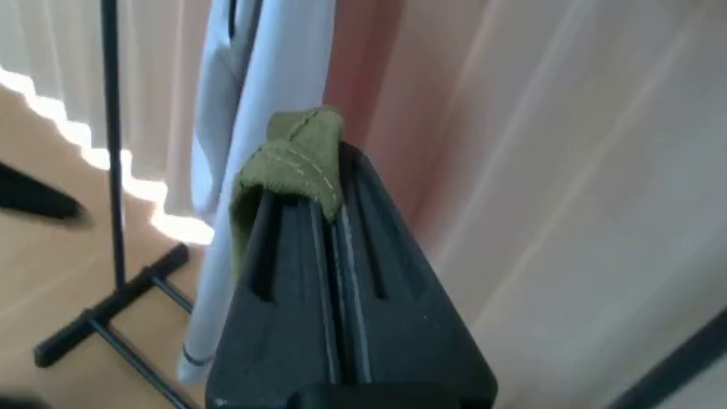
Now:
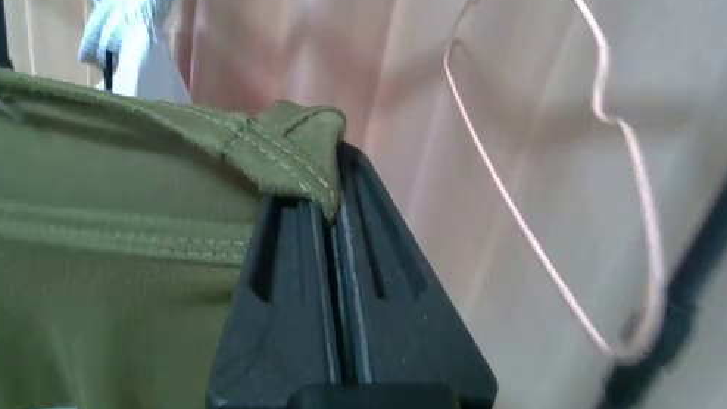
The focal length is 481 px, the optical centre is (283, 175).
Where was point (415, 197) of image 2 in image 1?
[548, 56]
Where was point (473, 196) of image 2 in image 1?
[621, 58]
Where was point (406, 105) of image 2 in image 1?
out of view
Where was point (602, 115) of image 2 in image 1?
out of view
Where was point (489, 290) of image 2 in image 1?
[609, 170]
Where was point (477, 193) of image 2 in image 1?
[627, 55]
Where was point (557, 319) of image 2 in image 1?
[682, 210]
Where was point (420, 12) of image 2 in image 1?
out of view
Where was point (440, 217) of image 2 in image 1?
[573, 80]
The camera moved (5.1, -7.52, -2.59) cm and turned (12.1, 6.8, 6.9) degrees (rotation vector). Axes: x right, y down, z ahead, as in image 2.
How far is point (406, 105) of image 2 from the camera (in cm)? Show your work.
Same point in image 1: out of view, so can't triangulate
Depth ≈ 56.8 cm
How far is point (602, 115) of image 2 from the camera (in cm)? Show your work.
Same point in image 1: out of view, so can't triangulate
Depth ≈ 48.8 cm
